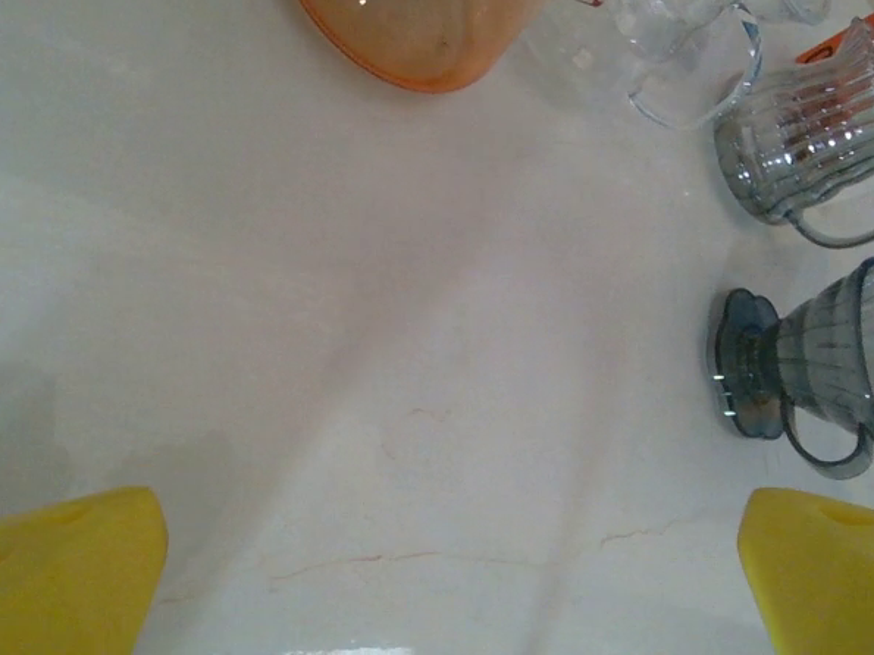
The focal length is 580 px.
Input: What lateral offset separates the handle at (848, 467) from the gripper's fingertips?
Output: Roughly 7.7 in to the right for the handle at (848, 467).
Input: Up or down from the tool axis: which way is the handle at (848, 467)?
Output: In the tool frame, pointing straight at the handle at (848, 467) requires the gripper to move down.
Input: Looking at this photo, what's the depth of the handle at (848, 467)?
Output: Somewhere near 11.0 in.
